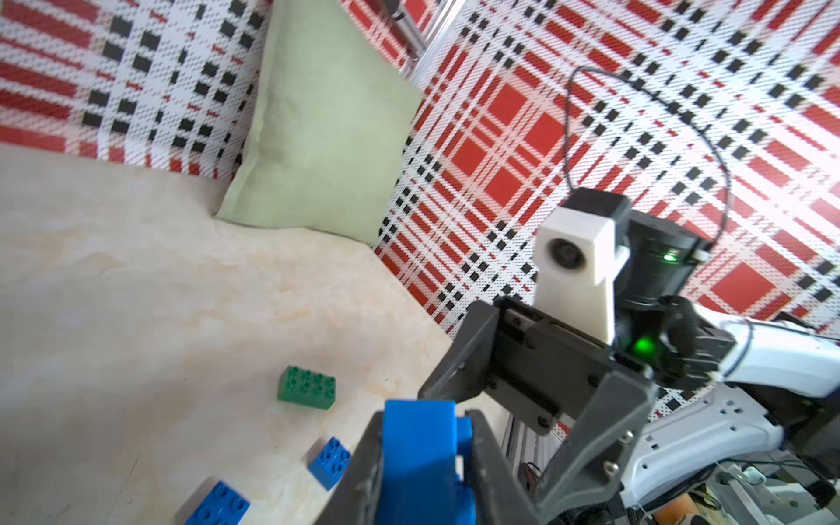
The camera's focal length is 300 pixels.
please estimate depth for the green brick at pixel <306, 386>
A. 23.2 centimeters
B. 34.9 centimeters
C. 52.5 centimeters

B

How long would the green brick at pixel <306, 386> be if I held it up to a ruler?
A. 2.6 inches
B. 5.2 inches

A

